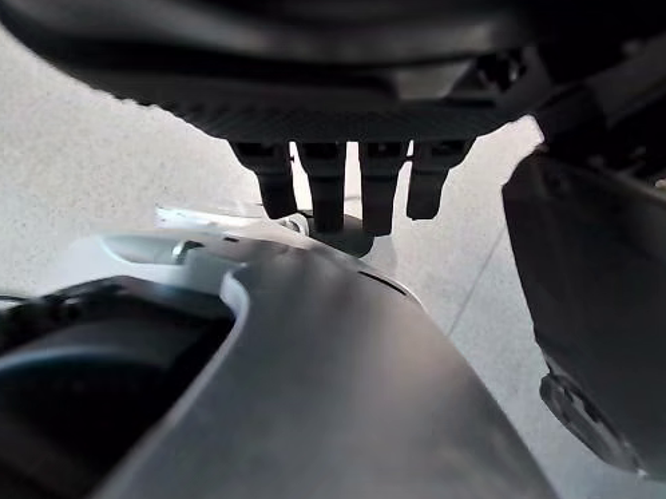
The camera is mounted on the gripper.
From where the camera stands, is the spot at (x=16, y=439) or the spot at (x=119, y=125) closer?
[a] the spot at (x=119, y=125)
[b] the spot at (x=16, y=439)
b
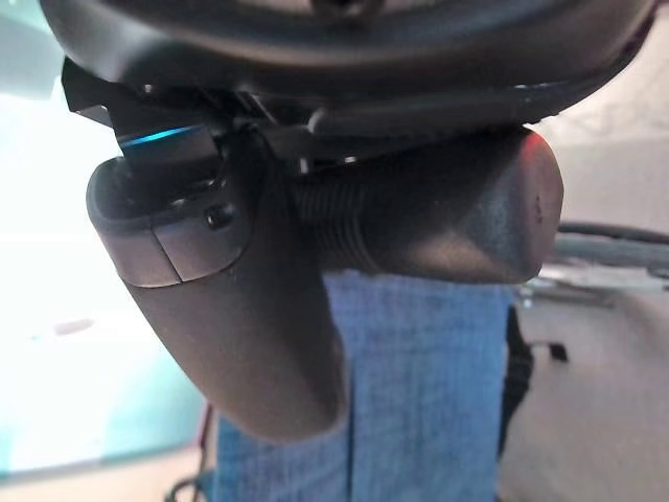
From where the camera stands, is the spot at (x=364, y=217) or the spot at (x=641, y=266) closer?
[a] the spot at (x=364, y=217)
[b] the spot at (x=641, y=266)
a
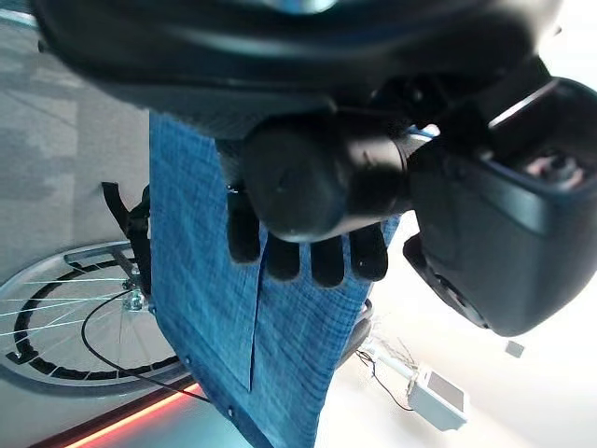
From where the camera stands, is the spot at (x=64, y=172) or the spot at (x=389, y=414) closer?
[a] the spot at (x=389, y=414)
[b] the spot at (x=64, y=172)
b
